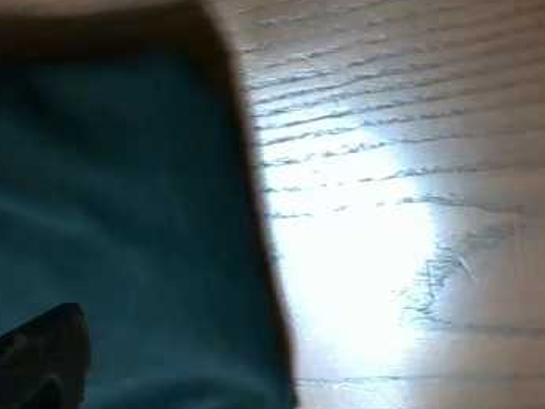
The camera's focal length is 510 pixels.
Query: What is the remaining forward travel for the fingers to reach the dark fabric near <42, 181>?
Result: 2.7 inches
Query: What's the lateral misalignment of the dark fabric near <42, 181> relative to the jaws?
Result: left: 3.6 inches
